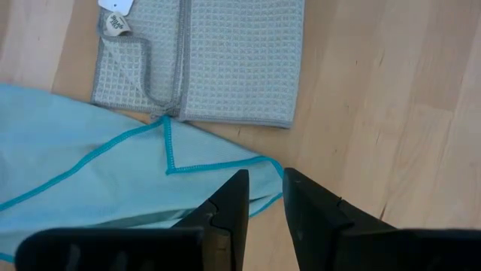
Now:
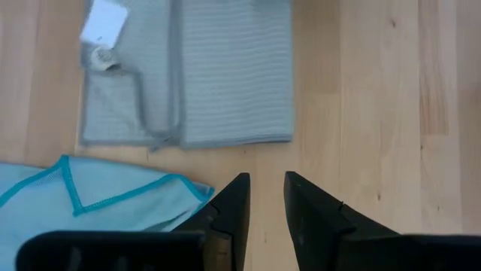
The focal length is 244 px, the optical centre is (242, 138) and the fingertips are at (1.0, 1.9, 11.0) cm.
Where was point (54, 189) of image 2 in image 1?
[152, 145]
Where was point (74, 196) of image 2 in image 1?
[170, 155]
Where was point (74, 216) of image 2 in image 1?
[165, 174]
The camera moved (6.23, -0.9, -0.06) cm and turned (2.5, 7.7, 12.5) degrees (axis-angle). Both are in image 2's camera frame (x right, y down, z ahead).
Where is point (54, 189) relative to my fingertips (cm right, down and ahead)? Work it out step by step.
Same point in image 1: (152, 145)
Lens distortion: small
Without the rotation = (152, 145) rotated by (-2.5, -7.7, -12.5) degrees = (118, 181)
Parallax in x = 118 - 54 = 64 px
Pixels from centre = 118 - 242 = -124 px
Depth = (focal length * move right - pixels from centre * move ahead) / parallax = (244 * 6.23 - (-124) * (-0.06)) / 64 = (1520.12 - 7.44) / 64 = 1512.68 / 64 = 23.6 cm
Right of the camera ≈ -18.5 cm
Down from the camera ≈ 5.0 cm
Offset = (right, down, depth) - fingertips = (-18.5, 5.0, 23.6) - (1.0, 1.9, 11.0) = (-19.5, 3.1, 12.6) cm
Would the fingertips close on that exact spot? no
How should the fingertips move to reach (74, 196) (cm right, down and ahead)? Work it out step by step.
Same point in image 1: (170, 155)
Lens distortion: small
Without the rotation = (170, 155) rotated by (-2.5, -7.7, -12.5) degrees = (139, 187)
Parallax in x = 139 - 74 = 65 px
Pixels from centre = 139 - 242 = -103 px
Depth = (focal length * move right - pixels from centre * move ahead) / parallax = (244 * 6.23 - (-103) * (-0.06)) / 65 = (1520.12 - 6.18) / 65 = 1513.94 / 65 = 23.3 cm
Right of the camera ≈ -16.3 cm
Down from the camera ≈ 5.6 cm
Offset = (right, down, depth) - fingertips = (-16.3, 5.6, 23.3) - (1.0, 1.9, 11.0) = (-17.3, 3.7, 12.3) cm
Would the fingertips close on that exact spot? no
